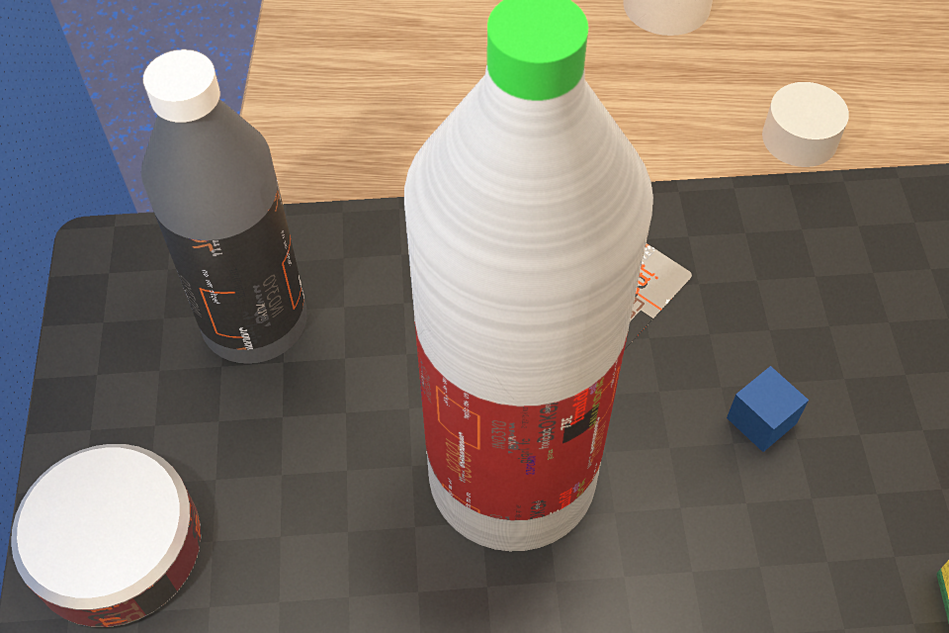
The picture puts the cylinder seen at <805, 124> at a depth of 69.9 cm.
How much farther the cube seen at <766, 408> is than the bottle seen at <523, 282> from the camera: 21.1 cm.
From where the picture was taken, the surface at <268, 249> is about 56.9 cm away.
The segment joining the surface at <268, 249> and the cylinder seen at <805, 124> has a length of 34.0 cm.
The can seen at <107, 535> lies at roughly 54.8 cm from the camera.
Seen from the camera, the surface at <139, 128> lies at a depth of 189.8 cm.
